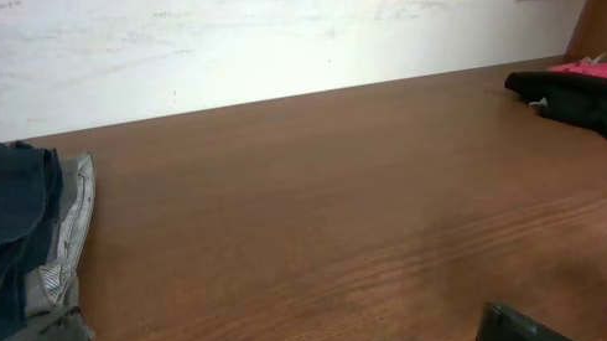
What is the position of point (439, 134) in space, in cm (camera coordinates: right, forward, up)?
(19.2, 58.2, 5.1)

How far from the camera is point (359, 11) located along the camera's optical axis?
677mm

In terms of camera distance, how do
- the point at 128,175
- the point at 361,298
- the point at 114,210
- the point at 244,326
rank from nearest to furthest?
the point at 244,326 < the point at 361,298 < the point at 114,210 < the point at 128,175

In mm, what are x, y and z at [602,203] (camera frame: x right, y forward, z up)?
(326, 448, -37)

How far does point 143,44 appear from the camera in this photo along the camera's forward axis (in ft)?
1.799

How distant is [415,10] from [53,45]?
576 mm

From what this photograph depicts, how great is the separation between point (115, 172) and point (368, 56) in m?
0.472

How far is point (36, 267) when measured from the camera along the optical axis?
0.274m

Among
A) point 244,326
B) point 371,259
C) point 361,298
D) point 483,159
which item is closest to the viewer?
point 244,326

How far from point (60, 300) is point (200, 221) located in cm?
15.0

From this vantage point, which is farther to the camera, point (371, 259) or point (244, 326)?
point (371, 259)

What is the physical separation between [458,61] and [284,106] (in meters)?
0.403

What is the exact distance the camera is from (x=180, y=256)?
353mm

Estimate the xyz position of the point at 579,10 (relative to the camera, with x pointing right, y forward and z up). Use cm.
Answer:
(61.0, 91.9, 35.3)

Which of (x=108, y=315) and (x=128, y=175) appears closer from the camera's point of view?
(x=108, y=315)

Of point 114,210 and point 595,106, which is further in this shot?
point 595,106

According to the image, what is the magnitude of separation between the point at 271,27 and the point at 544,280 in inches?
19.20

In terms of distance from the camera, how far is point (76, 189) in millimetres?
384

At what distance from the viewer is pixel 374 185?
465 mm

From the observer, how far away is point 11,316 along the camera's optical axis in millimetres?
225

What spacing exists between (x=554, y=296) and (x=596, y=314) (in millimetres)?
29

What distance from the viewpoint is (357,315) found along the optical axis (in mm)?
307

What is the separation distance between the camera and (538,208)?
43.5 centimetres
